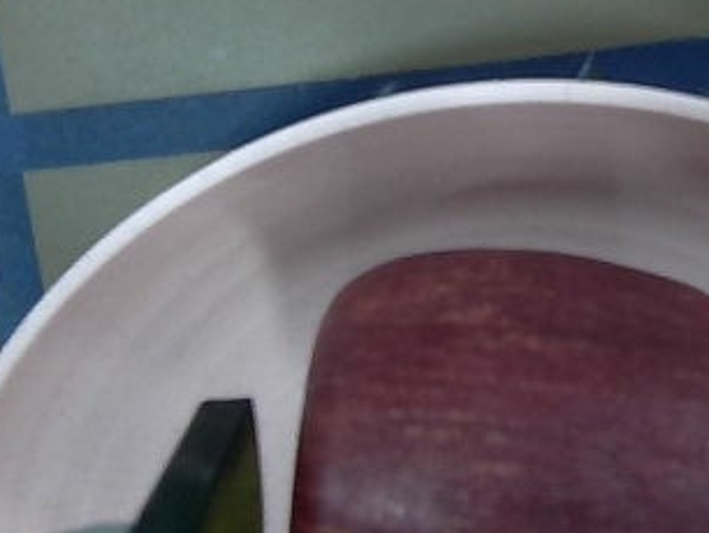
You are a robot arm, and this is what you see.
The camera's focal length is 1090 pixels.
Q: From the camera, how far is the spot at x=603, y=216?
A: 16.7 centimeters B: 28.8 centimeters
A: A
Q: does the spot at x=212, y=392 sit further than 30 centimeters away from the lens
A: No B: Yes
A: A
Q: How distant is the spot at x=28, y=156 from the spot at x=360, y=267?
A: 6.0 centimeters B: 21.1 centimeters C: 11.3 centimeters D: 39.6 centimeters
A: A
Q: What's the range from the camera to the spot at x=22, y=397?
A: 10.7 centimeters B: 17.3 centimeters
A: B
Q: Give the depth of the spot at x=450, y=42 relative to the camera.
A: 17.6 centimeters B: 11.0 centimeters
A: A
